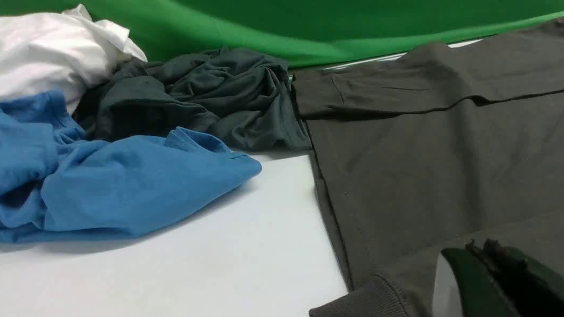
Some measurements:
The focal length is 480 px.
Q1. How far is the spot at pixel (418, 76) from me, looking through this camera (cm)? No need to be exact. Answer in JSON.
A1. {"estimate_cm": 58}

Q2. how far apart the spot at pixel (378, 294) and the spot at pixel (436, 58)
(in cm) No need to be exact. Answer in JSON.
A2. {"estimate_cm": 39}

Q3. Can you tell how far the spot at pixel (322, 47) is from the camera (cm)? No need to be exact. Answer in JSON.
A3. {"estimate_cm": 64}

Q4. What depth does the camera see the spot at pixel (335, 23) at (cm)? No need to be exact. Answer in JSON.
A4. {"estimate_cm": 63}

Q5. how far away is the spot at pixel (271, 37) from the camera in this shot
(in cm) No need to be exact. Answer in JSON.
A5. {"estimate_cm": 62}

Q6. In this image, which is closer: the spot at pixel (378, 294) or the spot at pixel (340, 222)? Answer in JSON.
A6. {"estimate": "spot at pixel (378, 294)"}

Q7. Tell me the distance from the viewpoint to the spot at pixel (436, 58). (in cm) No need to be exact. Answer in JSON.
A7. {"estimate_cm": 60}

